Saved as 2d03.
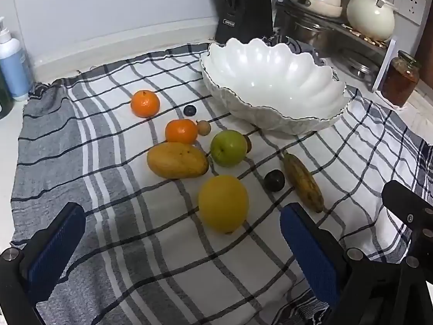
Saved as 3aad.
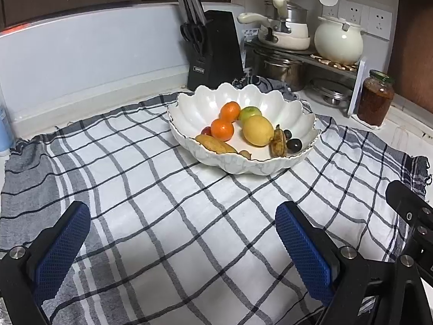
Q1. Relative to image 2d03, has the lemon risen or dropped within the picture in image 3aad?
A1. Risen

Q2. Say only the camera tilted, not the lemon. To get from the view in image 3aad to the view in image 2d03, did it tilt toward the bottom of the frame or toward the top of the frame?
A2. Toward the top of the frame

